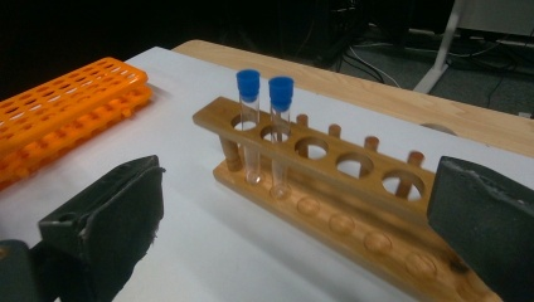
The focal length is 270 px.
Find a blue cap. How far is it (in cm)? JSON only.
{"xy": [281, 83], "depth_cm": 17.2}
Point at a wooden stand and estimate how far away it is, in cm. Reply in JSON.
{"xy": [364, 215], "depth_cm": 22.1}
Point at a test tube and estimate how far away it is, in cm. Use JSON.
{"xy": [247, 76], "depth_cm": 18.6}
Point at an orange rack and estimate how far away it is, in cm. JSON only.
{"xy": [54, 116], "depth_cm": 32.9}
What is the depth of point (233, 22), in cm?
149.7
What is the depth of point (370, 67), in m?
1.642
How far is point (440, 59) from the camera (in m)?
1.417
